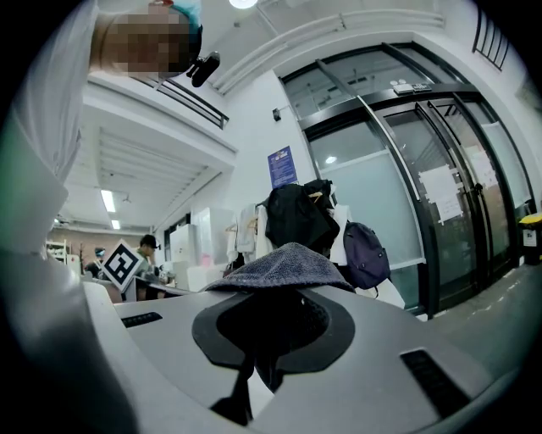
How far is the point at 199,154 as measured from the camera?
1.422 m

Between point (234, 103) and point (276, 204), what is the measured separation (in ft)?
9.482

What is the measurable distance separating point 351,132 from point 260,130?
4.032 ft

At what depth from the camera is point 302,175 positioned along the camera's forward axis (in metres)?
1.198

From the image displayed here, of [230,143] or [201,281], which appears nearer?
[201,281]

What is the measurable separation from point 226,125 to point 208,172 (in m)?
1.039

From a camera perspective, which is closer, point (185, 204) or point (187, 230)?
point (187, 230)

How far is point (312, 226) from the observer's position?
694 millimetres

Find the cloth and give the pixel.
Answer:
(284, 269)

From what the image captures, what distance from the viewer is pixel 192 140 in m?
1.262

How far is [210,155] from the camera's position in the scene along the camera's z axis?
1.486 meters

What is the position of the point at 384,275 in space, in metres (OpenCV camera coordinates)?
(0.552, 0.306, 0.517)

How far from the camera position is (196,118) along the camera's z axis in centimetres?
121.2

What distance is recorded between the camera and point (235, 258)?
1183mm

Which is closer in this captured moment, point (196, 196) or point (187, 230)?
point (187, 230)

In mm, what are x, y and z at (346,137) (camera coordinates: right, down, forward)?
(897, -1021, 1395)

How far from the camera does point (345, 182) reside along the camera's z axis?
4.322 ft

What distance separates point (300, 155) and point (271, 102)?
46.87 inches
